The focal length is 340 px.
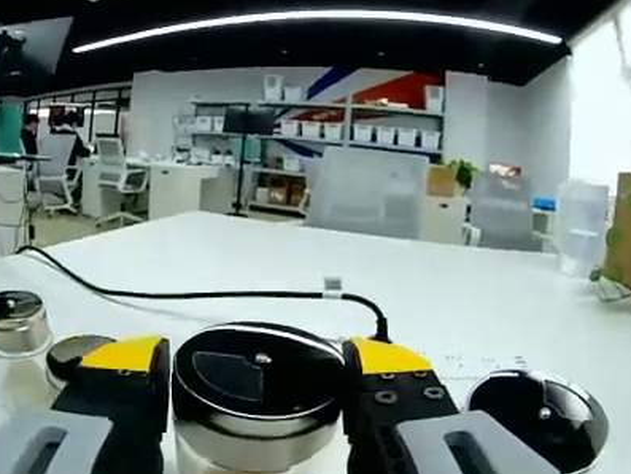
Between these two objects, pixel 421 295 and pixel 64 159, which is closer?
pixel 421 295

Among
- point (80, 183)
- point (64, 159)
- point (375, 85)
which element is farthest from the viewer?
point (375, 85)

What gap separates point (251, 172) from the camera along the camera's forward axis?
4.872 metres

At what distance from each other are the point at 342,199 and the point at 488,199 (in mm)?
1046

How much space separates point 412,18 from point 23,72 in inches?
134.75

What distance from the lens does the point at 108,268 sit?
0.435 meters

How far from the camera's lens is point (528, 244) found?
5.557 feet

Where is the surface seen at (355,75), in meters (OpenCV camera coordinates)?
(0.691, -2.469, 4.771)

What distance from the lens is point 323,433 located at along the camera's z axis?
9.0cm

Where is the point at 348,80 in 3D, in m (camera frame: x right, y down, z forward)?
(0.586, -2.399, 4.800)

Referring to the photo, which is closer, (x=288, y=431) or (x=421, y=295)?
(x=288, y=431)

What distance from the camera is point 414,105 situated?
4575 millimetres

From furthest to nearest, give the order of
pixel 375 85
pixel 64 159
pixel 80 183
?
pixel 375 85 > pixel 80 183 > pixel 64 159

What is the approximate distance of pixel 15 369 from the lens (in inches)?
4.88

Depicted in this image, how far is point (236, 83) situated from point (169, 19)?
160.8 cm

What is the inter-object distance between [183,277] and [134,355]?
15.82 inches

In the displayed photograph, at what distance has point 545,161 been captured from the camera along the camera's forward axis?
139.50 inches

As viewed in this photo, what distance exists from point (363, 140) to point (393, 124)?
52.3cm

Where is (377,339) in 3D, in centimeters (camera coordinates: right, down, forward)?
(6.1, 9.9, 30.9)

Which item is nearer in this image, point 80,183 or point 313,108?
point 80,183

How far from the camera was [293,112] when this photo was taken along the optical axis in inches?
195.94

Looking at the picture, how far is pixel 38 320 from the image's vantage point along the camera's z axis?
0.137 metres

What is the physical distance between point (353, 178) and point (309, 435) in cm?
128.1
